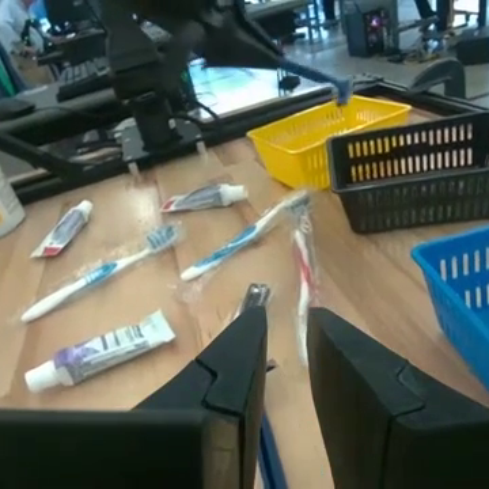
> Scanning the photo from its left edge to its right, does the centre come before or after the white tube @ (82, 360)?
After
> Starting at the middle of the photo, does the path to the white tube head towards or away from the left border?
Towards
